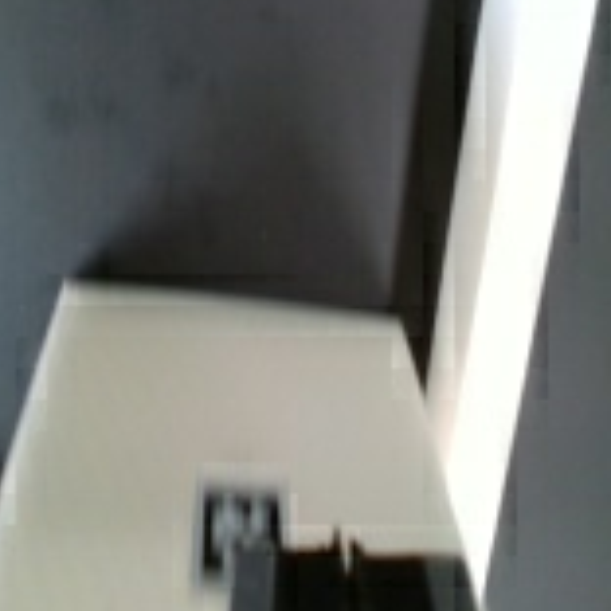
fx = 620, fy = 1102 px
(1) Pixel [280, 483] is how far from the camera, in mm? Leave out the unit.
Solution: 159
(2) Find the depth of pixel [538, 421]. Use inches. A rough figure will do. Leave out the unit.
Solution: 10
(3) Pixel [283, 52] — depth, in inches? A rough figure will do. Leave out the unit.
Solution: 8
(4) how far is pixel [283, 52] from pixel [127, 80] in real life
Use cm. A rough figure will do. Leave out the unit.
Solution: 5
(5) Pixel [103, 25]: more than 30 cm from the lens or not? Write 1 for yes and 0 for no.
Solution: 0
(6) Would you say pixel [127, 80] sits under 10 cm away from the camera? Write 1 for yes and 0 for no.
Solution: 0
